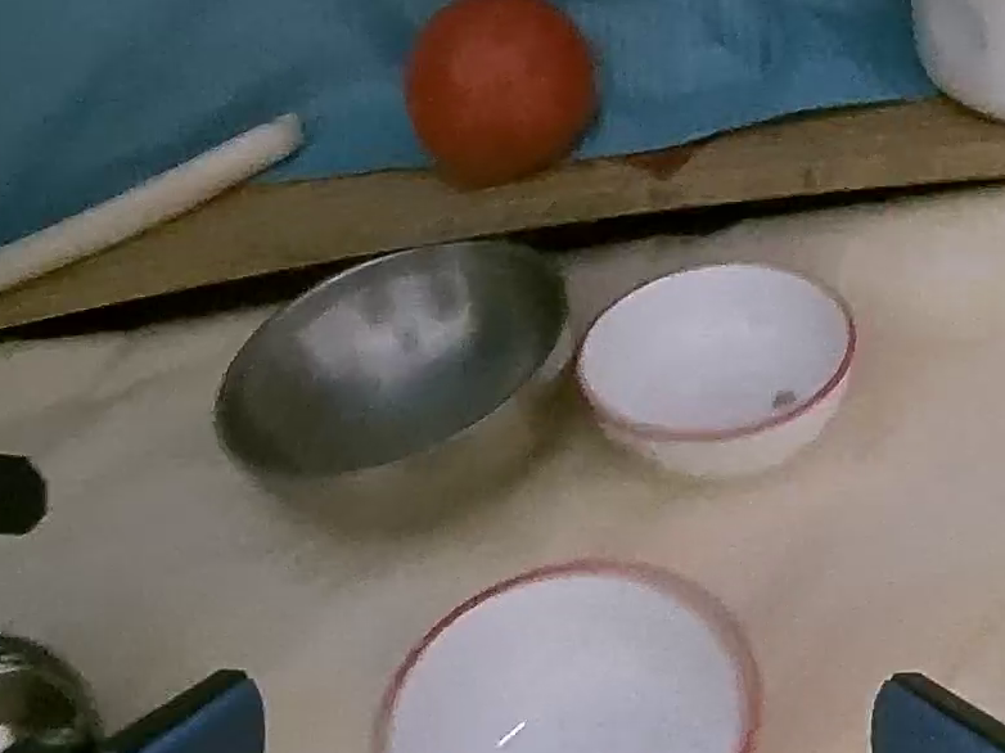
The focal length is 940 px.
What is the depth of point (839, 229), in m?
0.332
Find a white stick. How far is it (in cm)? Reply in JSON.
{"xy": [108, 221], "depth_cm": 38.9}
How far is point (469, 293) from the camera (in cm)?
33.3
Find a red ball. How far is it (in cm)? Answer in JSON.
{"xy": [500, 86], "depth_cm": 30.9}
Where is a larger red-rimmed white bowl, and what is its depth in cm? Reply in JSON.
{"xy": [571, 729], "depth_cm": 23.6}
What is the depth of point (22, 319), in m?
0.405
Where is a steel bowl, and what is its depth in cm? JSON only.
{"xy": [397, 363], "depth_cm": 34.0}
